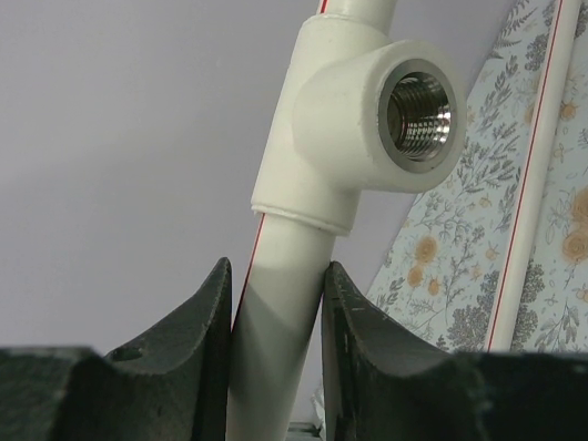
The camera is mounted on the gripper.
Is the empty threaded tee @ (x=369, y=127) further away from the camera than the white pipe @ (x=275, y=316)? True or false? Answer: False.
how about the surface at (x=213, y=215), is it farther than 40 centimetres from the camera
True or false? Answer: True.
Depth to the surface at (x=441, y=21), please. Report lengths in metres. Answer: It's about 0.565 metres away.
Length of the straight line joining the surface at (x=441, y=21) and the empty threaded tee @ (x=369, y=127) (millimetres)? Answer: I'd say 549 millimetres.
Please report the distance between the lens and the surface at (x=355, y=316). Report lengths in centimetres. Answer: It's roughly 9.7 centimetres from the lens.
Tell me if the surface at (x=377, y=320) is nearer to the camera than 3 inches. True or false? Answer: False.
